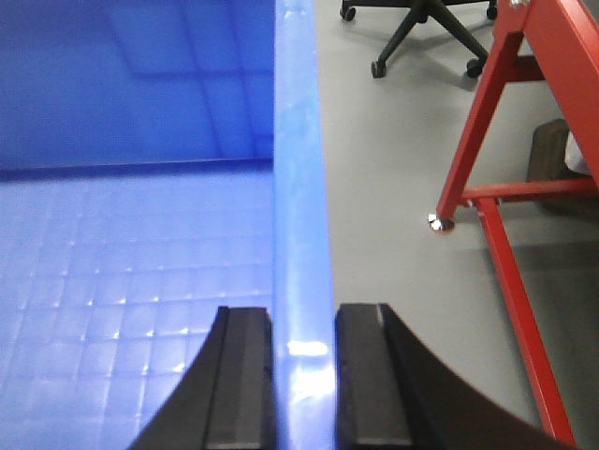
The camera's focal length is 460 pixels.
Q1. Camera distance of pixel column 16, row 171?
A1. 344 mm

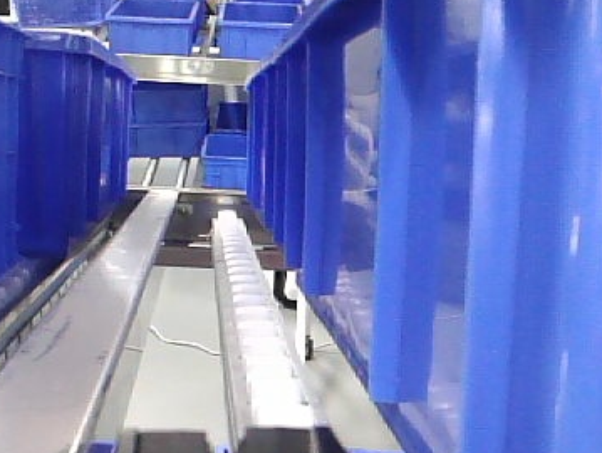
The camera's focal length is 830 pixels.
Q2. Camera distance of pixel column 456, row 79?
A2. 239 mm

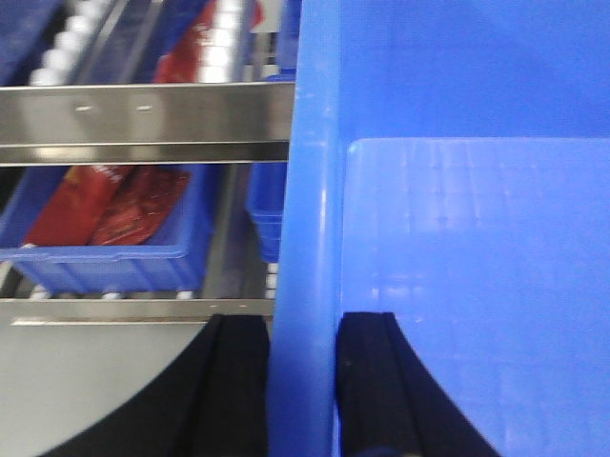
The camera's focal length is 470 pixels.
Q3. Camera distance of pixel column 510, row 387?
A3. 255 mm

